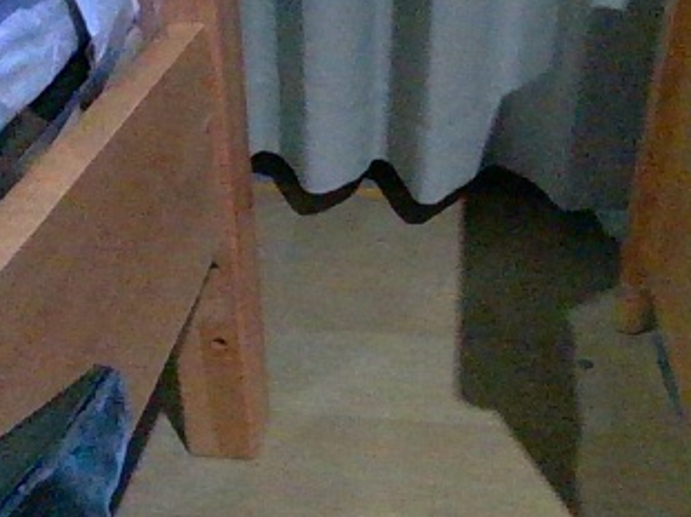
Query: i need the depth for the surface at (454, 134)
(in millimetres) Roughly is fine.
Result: Approximately 1002 millimeters.
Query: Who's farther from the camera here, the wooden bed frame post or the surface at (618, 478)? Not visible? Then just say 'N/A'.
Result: The surface at (618, 478).
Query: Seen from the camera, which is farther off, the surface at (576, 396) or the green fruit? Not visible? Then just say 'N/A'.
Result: N/A
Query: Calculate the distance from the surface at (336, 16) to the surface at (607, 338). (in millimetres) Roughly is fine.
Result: Approximately 434 millimeters.
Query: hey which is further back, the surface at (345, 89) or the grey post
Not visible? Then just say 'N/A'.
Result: N/A
